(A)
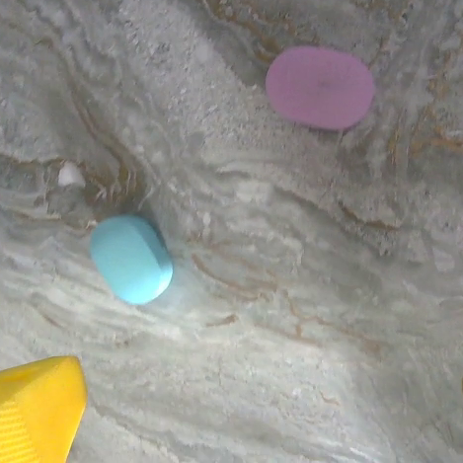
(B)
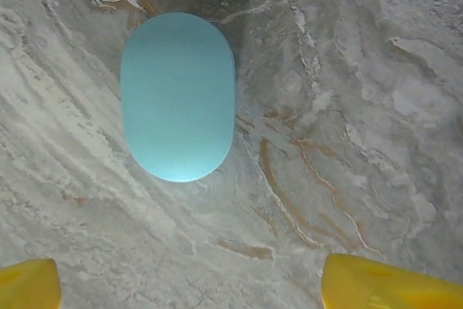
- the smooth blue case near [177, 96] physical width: 0.040 m
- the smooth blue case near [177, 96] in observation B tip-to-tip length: 0.059 m
